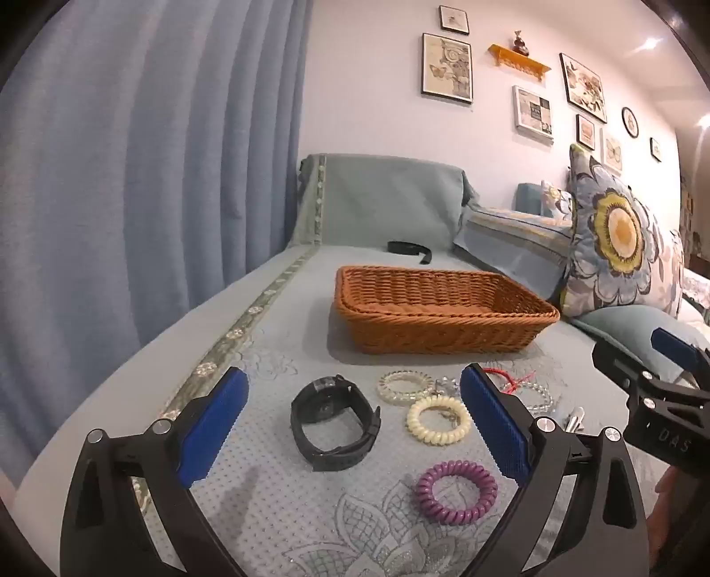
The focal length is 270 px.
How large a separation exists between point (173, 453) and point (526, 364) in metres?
0.35

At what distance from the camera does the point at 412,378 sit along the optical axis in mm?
261

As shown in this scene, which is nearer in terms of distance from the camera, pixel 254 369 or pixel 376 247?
pixel 254 369

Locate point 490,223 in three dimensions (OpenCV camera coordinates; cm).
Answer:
(51.9, -26.8, 93.0)

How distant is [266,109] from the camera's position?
28.58 inches

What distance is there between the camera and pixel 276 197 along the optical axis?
43.48 inches

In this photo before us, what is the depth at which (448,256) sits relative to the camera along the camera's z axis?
43.14 inches

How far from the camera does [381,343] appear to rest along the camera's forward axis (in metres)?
0.29

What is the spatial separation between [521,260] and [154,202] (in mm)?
892

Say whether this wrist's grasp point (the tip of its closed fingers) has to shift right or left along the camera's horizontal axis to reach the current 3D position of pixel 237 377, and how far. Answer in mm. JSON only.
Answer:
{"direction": "left", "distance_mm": 48}

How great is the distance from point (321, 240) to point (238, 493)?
3.704 ft

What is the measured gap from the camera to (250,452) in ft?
0.53

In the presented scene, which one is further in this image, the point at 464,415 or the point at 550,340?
the point at 550,340

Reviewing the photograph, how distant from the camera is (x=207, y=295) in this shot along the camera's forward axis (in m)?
0.62

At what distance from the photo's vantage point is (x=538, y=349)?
31.7cm

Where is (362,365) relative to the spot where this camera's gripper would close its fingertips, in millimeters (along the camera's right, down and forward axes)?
(9, 42, 154)

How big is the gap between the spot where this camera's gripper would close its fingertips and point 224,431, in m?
0.07

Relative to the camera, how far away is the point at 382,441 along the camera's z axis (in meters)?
0.18

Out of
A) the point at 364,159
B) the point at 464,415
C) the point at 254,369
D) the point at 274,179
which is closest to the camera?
the point at 464,415

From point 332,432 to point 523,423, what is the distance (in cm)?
16.0

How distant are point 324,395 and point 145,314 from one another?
0.41m

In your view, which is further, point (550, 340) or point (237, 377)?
point (550, 340)

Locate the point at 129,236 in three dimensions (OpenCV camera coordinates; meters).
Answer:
(-0.373, -0.095, 0.330)

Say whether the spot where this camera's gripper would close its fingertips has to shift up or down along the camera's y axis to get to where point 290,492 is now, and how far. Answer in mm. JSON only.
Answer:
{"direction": "down", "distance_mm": 92}

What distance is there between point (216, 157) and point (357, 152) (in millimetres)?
893

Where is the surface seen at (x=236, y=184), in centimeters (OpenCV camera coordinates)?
(-33.8, -31.1, 68.5)

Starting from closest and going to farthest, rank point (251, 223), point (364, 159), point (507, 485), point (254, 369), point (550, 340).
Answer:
point (507, 485) < point (254, 369) < point (550, 340) < point (251, 223) < point (364, 159)
